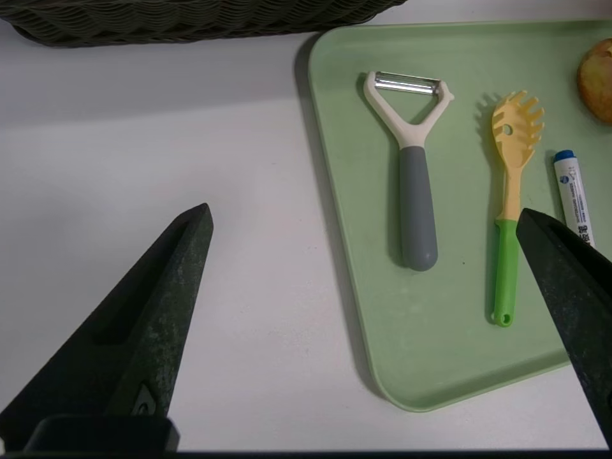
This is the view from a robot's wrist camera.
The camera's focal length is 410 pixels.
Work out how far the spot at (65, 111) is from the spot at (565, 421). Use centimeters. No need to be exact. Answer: approx. 40 cm
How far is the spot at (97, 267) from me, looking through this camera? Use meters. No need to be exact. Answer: approx. 0.25 m
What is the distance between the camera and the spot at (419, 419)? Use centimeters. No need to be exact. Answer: approx. 27 cm
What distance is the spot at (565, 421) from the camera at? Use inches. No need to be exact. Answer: approx. 11 in
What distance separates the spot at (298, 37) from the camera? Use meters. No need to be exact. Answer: approx. 0.30 m
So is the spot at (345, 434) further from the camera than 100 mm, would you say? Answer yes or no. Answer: yes
